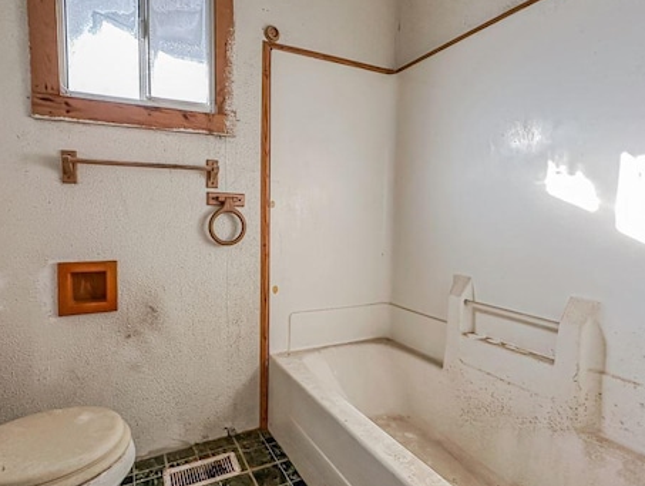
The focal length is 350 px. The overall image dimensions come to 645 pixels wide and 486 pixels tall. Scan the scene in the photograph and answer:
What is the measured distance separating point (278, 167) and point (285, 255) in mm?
463

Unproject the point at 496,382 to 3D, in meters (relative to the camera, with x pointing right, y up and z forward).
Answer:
(0.74, -0.60, 1.63)

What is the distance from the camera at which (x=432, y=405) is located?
189 centimetres

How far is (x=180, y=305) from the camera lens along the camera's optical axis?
1.58 meters

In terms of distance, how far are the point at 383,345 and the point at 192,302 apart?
1.14 meters

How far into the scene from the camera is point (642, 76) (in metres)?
1.24

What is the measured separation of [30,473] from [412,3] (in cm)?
262

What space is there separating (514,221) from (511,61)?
0.68 metres

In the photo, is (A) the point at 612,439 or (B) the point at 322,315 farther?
(B) the point at 322,315

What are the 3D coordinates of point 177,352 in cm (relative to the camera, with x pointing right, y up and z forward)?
(-69, -51, 160)

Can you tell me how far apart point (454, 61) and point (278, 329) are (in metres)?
1.63

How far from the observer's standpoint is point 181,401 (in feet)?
5.32

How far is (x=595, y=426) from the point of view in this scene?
1364 millimetres

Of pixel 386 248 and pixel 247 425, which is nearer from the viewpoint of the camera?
pixel 247 425

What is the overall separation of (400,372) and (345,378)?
34 cm

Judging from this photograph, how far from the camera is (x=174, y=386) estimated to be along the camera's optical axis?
1601 millimetres

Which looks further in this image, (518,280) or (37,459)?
(518,280)

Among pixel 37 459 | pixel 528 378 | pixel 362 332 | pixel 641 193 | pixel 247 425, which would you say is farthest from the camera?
pixel 362 332

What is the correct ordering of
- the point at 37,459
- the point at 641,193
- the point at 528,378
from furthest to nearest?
the point at 528,378, the point at 641,193, the point at 37,459

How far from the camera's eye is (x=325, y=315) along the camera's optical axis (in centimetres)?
203

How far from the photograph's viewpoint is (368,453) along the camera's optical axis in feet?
3.75

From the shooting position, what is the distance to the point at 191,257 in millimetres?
1597

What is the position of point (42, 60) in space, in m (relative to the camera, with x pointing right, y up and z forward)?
(-1.08, 0.70, 1.23)
